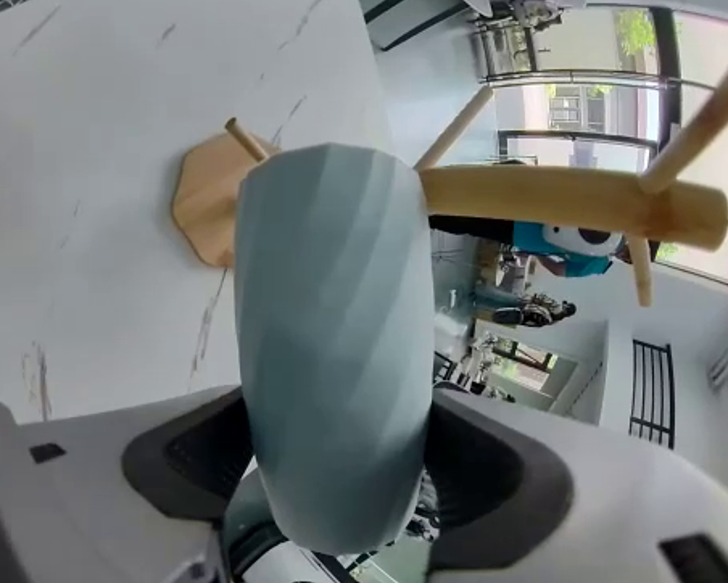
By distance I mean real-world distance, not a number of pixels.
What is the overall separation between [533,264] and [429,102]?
10.383ft

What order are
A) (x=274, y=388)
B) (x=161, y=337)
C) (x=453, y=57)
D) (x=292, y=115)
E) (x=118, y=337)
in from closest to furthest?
(x=274, y=388) → (x=118, y=337) → (x=161, y=337) → (x=292, y=115) → (x=453, y=57)

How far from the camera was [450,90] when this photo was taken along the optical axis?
2.028 metres

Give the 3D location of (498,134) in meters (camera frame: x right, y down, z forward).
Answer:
(2.101, -2.342, 3.071)

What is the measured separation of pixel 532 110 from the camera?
257.1cm

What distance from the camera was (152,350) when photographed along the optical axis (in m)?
0.210

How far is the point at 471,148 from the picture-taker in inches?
105.44

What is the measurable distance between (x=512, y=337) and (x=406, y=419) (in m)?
5.530

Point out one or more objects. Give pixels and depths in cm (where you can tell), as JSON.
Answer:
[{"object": "pale blue-grey cup", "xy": [329, 353], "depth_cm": 5.4}, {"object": "wooden peg", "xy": [570, 205]}]

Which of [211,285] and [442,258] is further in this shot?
[442,258]

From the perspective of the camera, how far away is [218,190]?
216 mm

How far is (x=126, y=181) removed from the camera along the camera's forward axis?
0.153 metres

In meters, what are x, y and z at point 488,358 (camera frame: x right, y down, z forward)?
(2.692, 1.454, 4.952)

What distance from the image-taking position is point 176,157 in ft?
0.595

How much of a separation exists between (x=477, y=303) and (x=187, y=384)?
4.316 meters

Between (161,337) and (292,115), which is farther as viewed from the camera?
(292,115)

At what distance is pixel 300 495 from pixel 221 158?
0.282 metres

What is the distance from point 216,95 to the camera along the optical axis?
187mm
